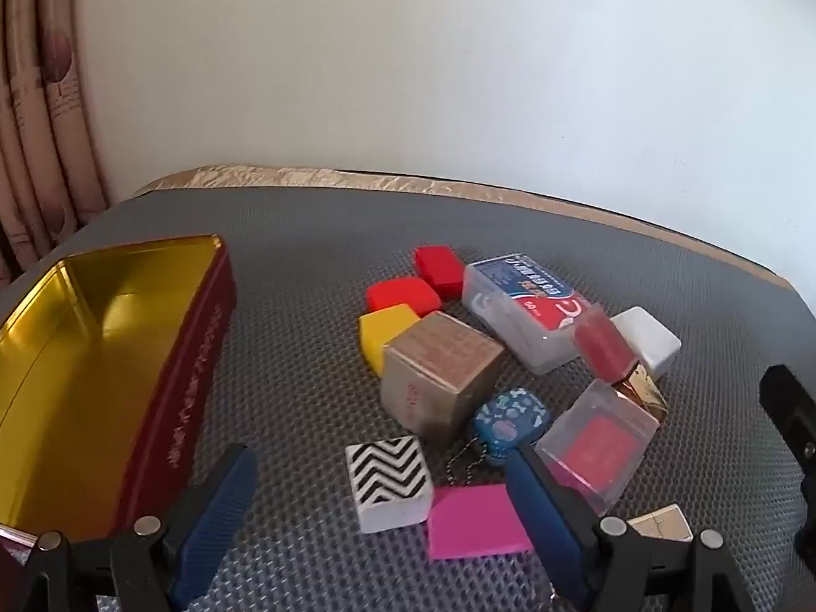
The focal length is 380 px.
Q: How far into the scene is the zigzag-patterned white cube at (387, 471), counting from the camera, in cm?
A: ~16.5 cm
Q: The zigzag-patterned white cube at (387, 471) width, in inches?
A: ~1.4 in
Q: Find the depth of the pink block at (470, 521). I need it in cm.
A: ~15.3 cm
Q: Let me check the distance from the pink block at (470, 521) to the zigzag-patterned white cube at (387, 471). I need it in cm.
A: ~4.5 cm
